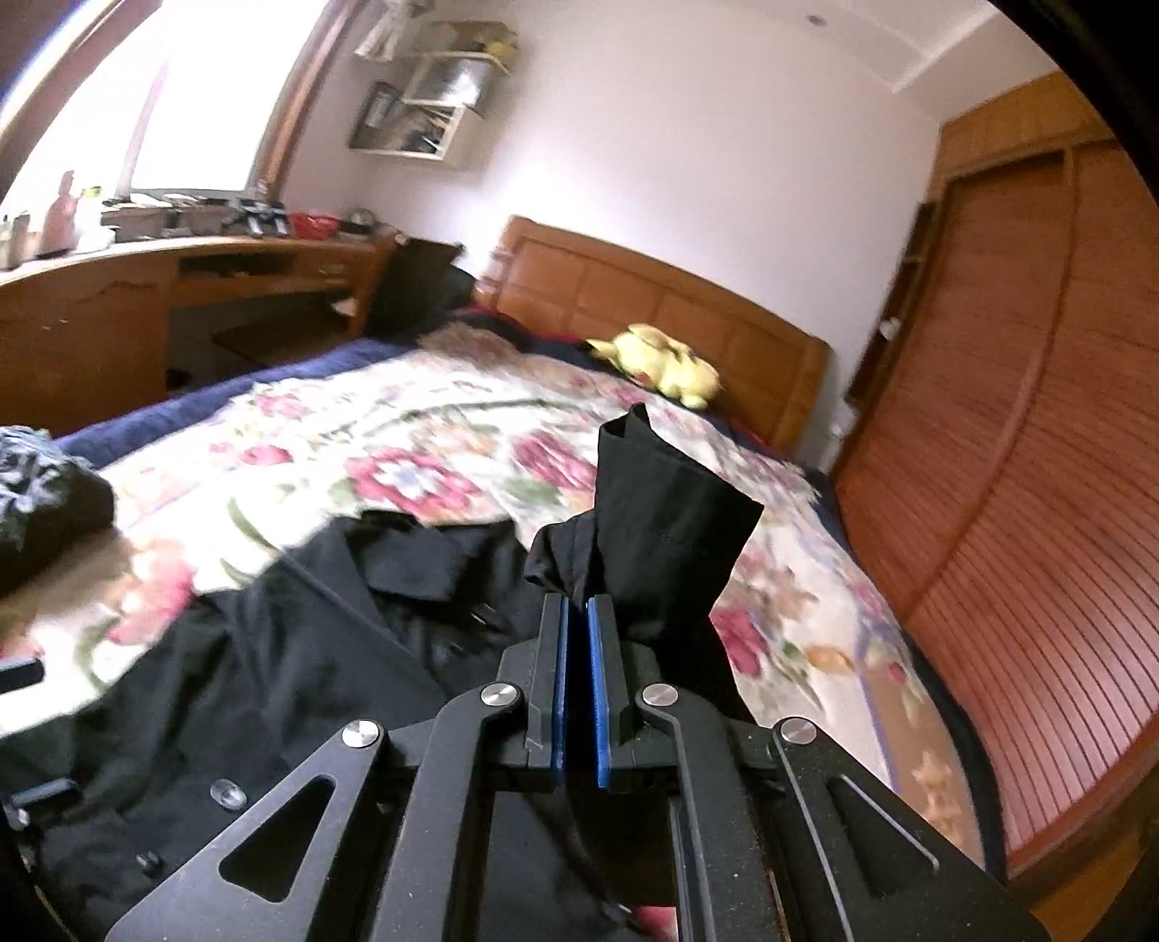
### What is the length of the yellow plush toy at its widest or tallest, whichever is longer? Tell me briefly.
15 inches or so.

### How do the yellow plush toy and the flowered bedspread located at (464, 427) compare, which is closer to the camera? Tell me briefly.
The flowered bedspread is in front.

